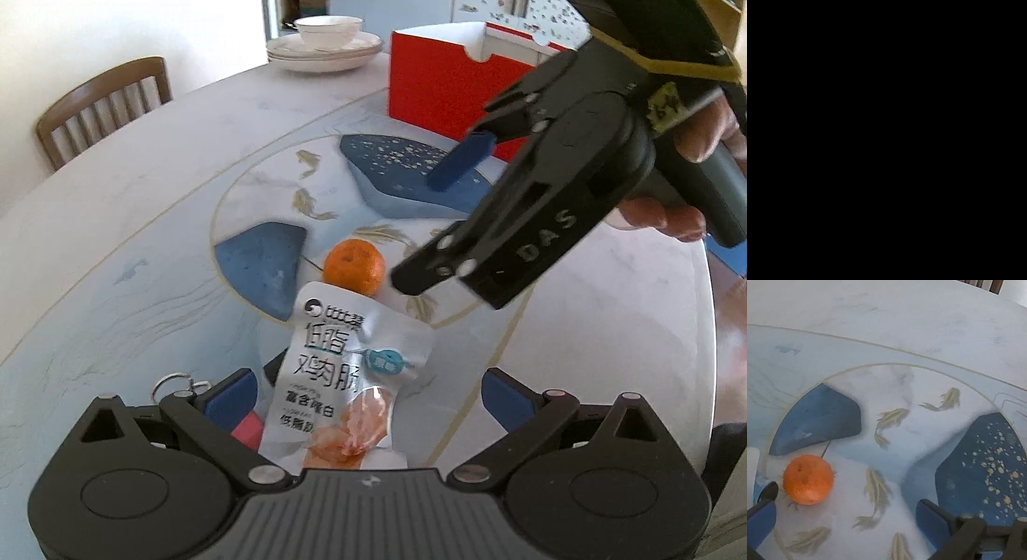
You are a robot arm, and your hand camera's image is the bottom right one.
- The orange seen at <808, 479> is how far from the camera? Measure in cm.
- Approximately 16.8 cm
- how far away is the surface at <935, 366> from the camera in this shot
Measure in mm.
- Approximately 301 mm
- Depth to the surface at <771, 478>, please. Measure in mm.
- Approximately 195 mm
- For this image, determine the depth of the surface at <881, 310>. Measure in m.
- Approximately 0.368 m
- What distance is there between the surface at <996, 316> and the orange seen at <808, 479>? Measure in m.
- Approximately 0.415 m
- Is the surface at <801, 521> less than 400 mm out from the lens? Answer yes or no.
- Yes
